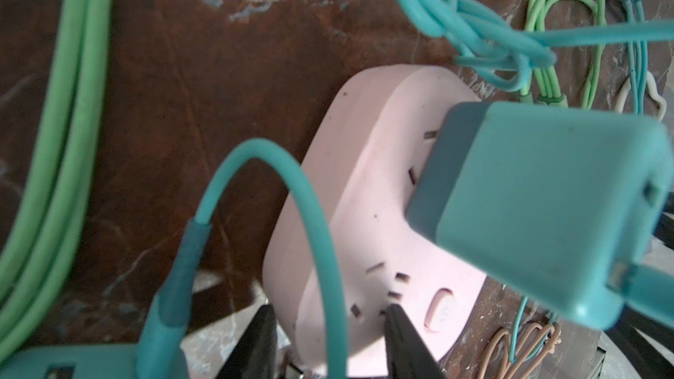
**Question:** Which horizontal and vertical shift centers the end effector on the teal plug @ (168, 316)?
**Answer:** left by 0.039m / up by 0.023m

